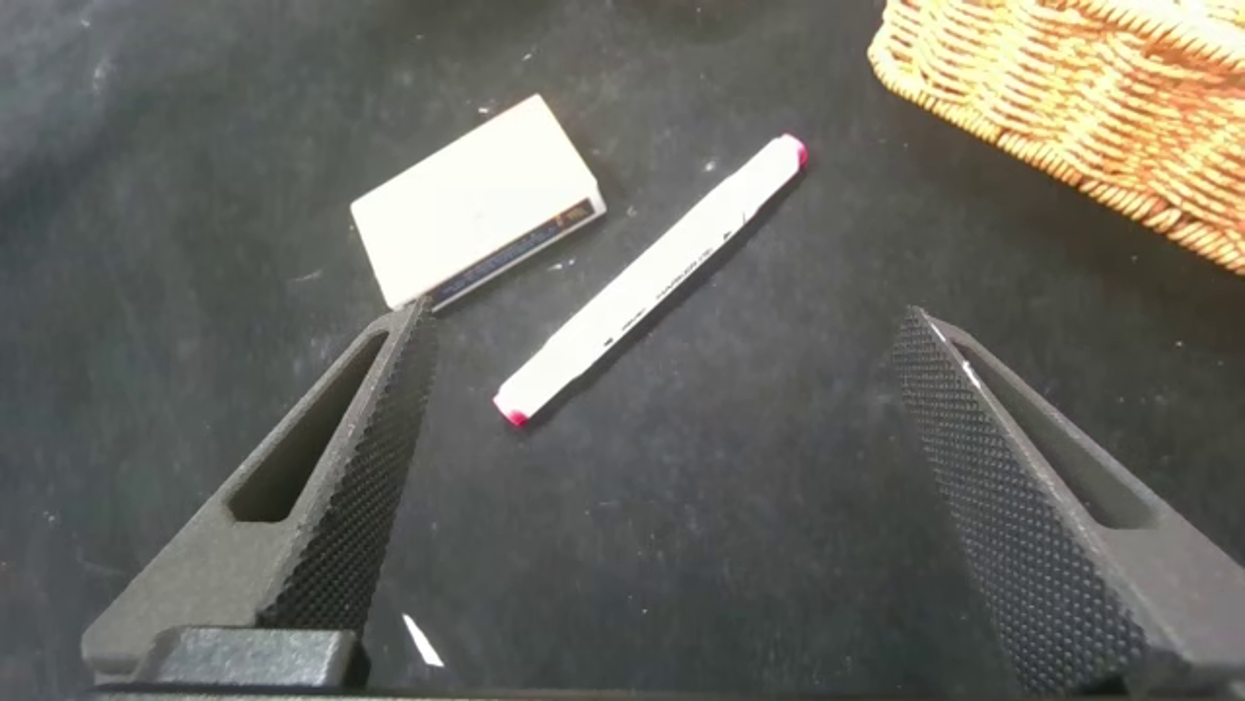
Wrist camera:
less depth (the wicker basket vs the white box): The wicker basket
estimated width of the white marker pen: 0.017m
